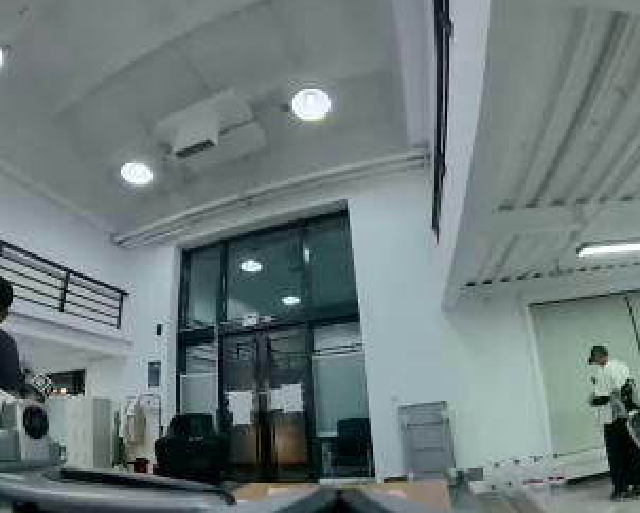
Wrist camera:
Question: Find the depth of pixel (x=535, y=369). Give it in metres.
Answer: 3.53 meters

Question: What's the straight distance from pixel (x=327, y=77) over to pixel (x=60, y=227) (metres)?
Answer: 5.16 meters

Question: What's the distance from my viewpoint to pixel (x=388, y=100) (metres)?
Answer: 4.88 meters

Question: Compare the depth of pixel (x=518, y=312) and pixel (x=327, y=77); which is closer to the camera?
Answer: pixel (x=518, y=312)

